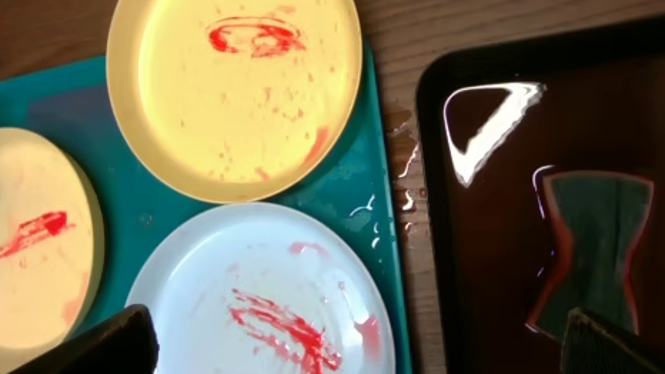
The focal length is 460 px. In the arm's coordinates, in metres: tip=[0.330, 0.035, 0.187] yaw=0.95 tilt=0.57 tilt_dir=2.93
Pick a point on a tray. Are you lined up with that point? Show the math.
Tray: pixel (52, 102)
Spot straight below the gripper: (436, 250)
Offset right in the picture ≈ -0.312 m
Offset up in the picture ≈ 0.108 m
Picture right, in the arm's axes = (cos(yaw), sin(yaw)) = (cos(0.95), sin(0.95)) = (0.582, 0.813)
Picture up, in the arm's axes = (-sin(yaw), cos(yaw)) = (-0.813, 0.582)
Move = offset right * picture right + offset up * picture up = -0.312 * (0.582, 0.813) + 0.108 * (-0.813, 0.582) = (-0.269, -0.191) m
Goal = tip + move = (0.330, 0.035) + (-0.269, -0.191) = (0.061, -0.156) m
Length of the move = sqrt((-0.269)^2 + (-0.191)^2) = 0.330 m
Lined up (within 0.02 m)? 0.330 >= 0.02, so no
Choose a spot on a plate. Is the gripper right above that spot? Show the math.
Plate: pixel (236, 36)
Spot straight below the gripper: (436, 250)
Offset right in the picture ≈ -0.133 m
Offset up in the picture ≈ 0.140 m
Picture right, in the arm's axes = (cos(yaw), sin(yaw)) = (cos(0.95), sin(0.95)) = (0.582, 0.813)
Picture up, in the arm's axes = (-sin(yaw), cos(yaw)) = (-0.813, 0.582)
Move = offset right * picture right + offset up * picture up = -0.133 * (0.582, 0.813) + 0.140 * (-0.813, 0.582) = (-0.191, -0.027) m
Goal = tip + move = (0.330, 0.035) + (-0.191, -0.027) = (0.139, 0.008) m
Length of the move = sqrt((-0.191)^2 + (-0.027)^2) = 0.193 m
Lined up (within 0.02 m)? 0.193 >= 0.02, so no
